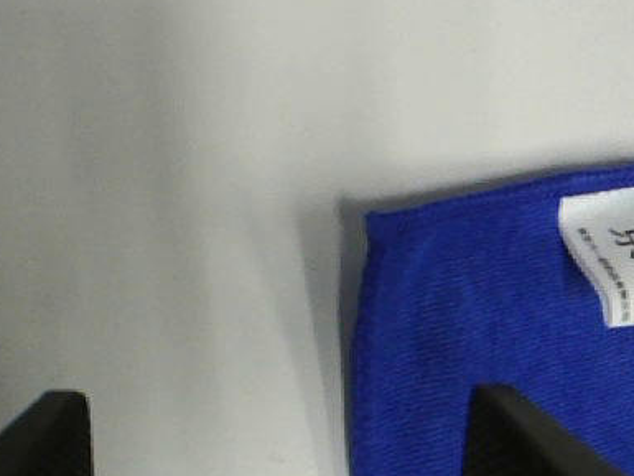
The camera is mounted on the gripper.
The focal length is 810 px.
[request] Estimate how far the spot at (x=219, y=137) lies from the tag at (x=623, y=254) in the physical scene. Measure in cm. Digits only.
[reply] 9.7
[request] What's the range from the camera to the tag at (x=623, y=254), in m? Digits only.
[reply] 0.192
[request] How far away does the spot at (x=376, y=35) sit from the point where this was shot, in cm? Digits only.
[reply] 18.1
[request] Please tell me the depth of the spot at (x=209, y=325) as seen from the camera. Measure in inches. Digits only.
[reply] 6.7
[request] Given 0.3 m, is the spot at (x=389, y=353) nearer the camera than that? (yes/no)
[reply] yes
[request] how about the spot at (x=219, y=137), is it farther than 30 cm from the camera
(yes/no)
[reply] no
